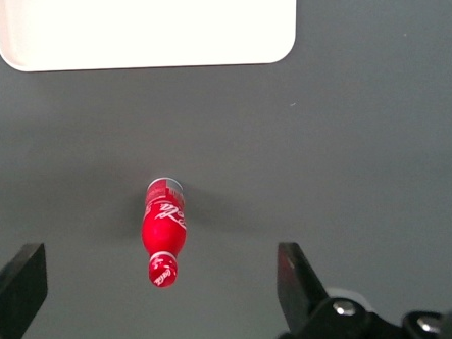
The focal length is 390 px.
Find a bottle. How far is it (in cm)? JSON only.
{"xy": [162, 227], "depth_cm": 43.6}
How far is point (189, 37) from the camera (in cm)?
50.1
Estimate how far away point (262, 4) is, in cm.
49.5
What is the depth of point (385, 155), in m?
0.555
